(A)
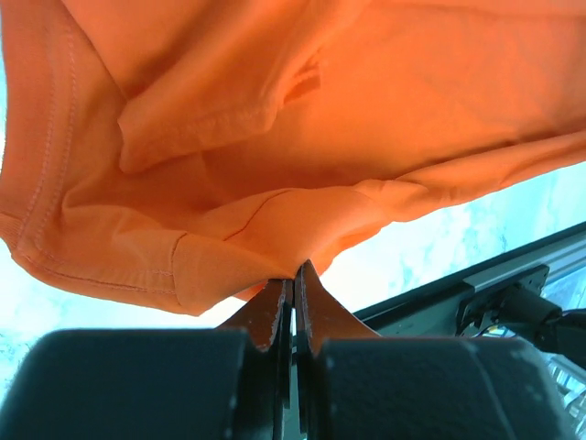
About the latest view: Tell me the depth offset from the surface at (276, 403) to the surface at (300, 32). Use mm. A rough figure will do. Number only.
146
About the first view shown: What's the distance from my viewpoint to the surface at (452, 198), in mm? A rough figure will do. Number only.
326
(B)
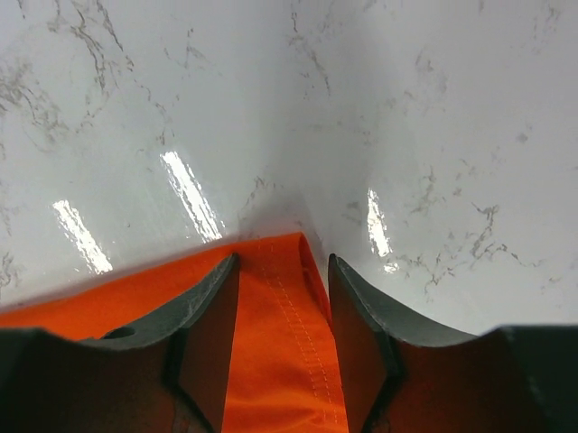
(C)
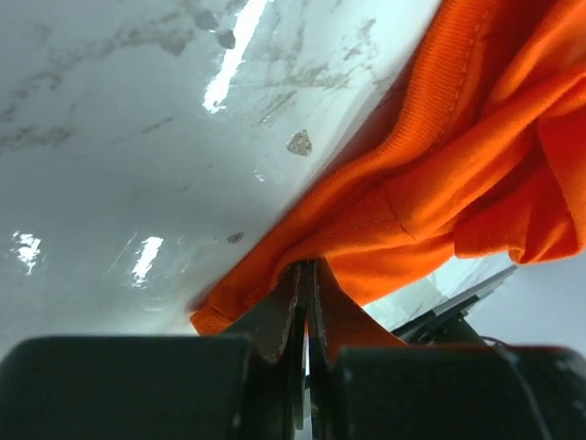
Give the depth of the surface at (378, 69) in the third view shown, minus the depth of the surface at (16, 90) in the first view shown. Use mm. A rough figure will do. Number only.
-58
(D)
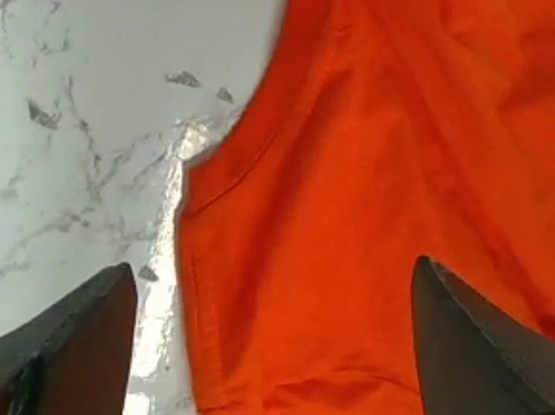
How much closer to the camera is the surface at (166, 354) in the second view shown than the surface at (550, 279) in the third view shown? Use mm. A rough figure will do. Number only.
731
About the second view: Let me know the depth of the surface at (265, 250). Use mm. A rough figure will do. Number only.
151
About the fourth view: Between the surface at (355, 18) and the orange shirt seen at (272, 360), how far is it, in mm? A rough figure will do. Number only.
162
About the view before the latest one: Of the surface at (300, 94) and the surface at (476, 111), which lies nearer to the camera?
surface at (300, 94)
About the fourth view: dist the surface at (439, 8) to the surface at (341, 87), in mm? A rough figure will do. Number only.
59
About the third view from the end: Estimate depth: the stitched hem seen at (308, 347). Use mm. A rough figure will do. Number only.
170
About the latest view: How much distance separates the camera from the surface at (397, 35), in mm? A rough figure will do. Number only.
349
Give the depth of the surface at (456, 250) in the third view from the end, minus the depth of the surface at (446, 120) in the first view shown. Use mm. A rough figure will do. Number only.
-158
